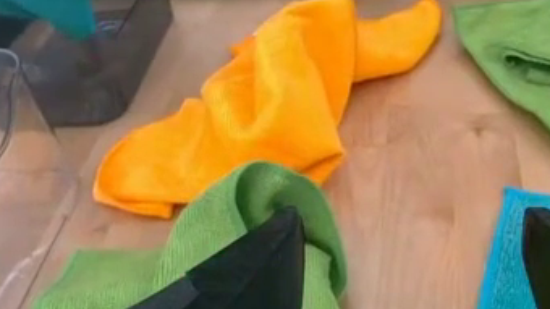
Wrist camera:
Okay, the surface at 201,31 versus the surface at 400,141: which one's closer to the camera?
Answer: the surface at 400,141
Could you estimate how far the surface at 478,114 is from the camera? A rough figure will do.
Answer: approx. 38 cm
How far does the surface at 122,94 lie from the point of view of this shot? A rough figure will do.
Answer: approx. 46 cm
Distance of the surface at 20,209 from the lens? A rough figure will do.
Answer: approx. 41 cm
